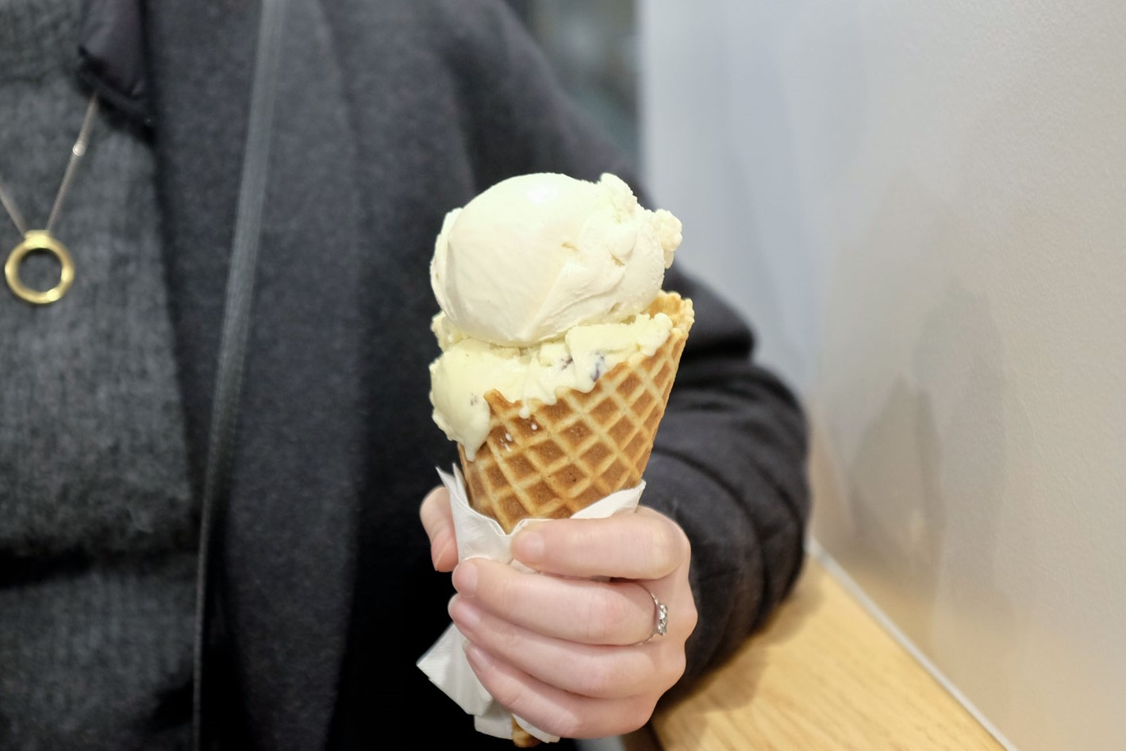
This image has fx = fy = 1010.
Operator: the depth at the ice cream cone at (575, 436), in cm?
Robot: roughly 28.6 centimeters
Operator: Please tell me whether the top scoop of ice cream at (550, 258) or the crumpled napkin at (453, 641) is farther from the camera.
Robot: the crumpled napkin
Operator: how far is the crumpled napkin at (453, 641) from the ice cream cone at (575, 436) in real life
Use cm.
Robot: roughly 8.6 centimeters
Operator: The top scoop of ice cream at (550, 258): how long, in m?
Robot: roughly 0.069 meters
